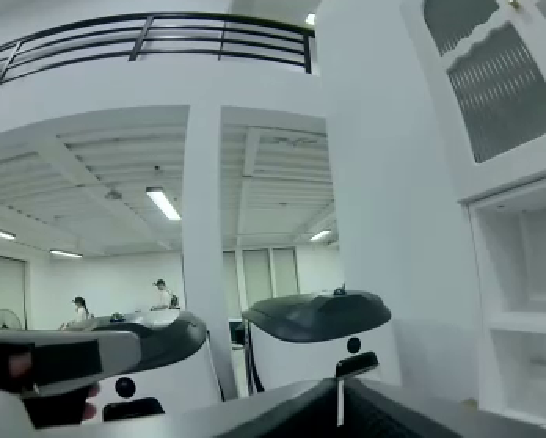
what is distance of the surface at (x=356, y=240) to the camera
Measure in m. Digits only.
1.37
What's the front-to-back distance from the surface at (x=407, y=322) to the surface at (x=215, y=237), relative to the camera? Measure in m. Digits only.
0.63
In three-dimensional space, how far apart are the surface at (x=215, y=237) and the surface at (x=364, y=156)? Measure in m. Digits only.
1.01
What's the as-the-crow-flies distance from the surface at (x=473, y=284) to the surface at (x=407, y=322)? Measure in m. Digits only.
0.64
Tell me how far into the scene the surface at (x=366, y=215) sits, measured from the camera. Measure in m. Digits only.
1.27
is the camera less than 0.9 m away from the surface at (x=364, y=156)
No.
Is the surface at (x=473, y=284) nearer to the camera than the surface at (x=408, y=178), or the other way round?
surface at (x=473, y=284)
